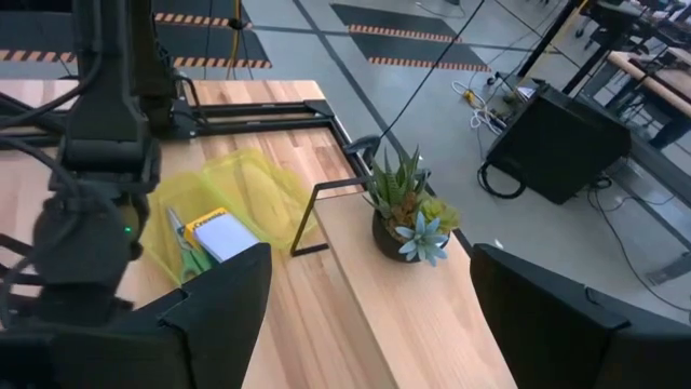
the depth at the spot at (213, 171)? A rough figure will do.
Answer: 0.7 m
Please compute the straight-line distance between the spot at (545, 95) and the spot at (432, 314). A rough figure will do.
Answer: 2.1 m
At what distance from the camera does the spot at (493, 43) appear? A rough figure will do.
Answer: 4.0 m
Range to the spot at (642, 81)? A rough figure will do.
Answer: 2.0 m
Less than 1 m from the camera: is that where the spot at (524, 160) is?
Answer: no
